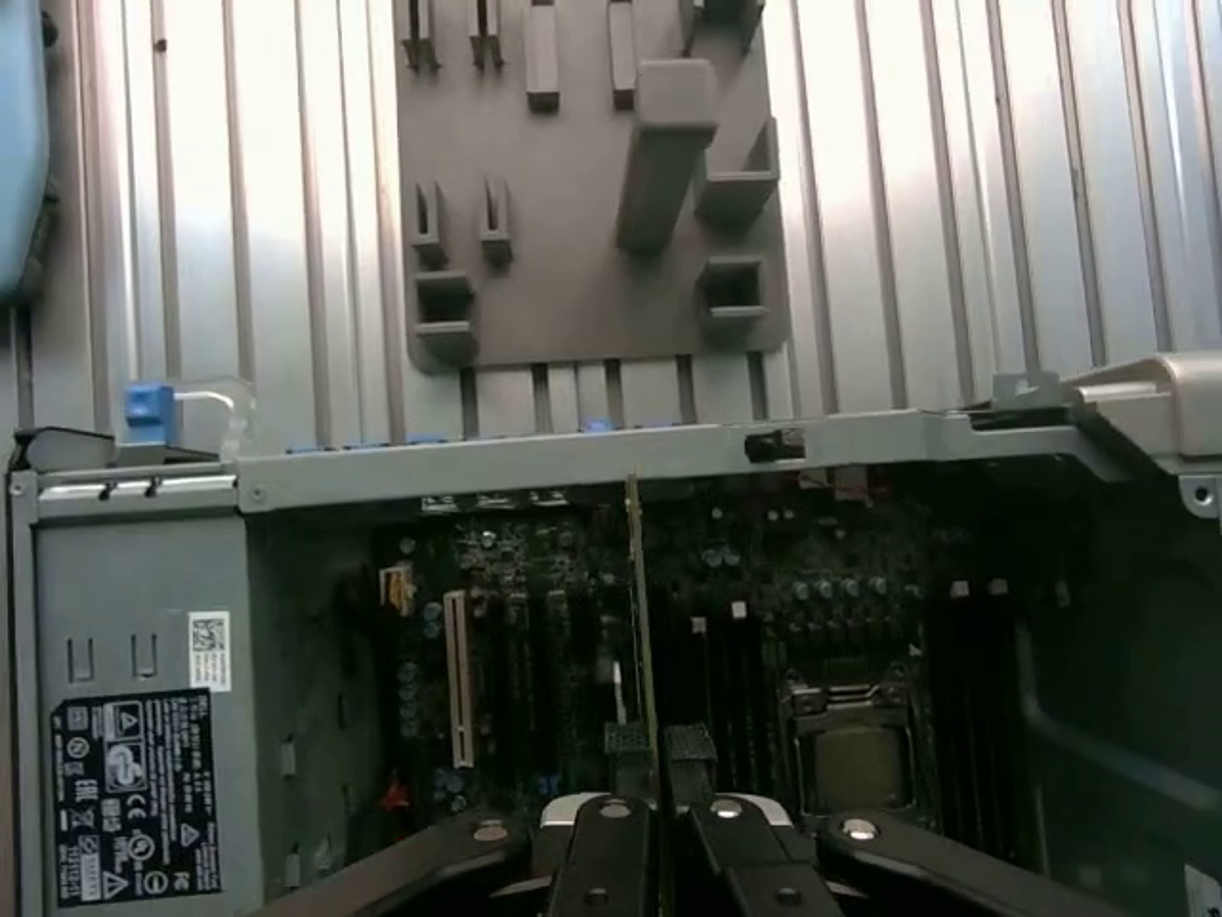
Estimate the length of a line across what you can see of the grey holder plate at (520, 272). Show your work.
Physical size ≈ 19.2 cm
Edge pixels: (401, 186), (773, 172)
Apparent size = √((773 − 401)² + (186 − 172)²) = 372 px
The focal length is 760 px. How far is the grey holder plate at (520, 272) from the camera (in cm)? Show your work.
Distance = focal length × physical size / apparent size = 760 × 19.2 / 372 = 39.2 cm
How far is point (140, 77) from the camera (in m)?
0.417
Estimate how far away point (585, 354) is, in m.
0.413
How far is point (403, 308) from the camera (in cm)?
41.4
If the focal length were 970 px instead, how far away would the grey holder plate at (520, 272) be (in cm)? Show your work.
Distance = focal length × physical size / apparent size = 970 × 19.2 / 372 = 50.1 cm
